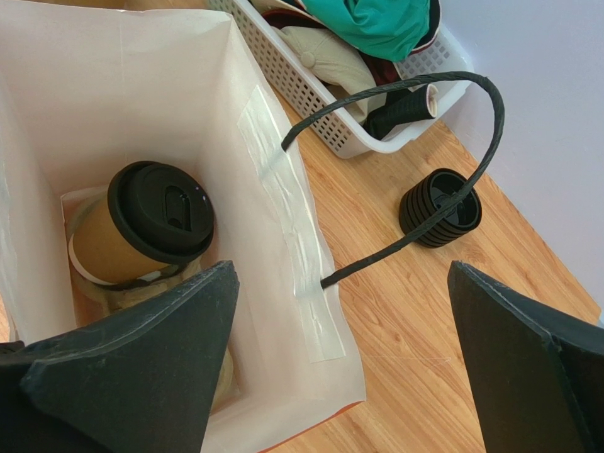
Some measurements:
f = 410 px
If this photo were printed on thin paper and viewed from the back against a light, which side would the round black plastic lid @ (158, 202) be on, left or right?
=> right
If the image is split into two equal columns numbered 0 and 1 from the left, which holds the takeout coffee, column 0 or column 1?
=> column 0
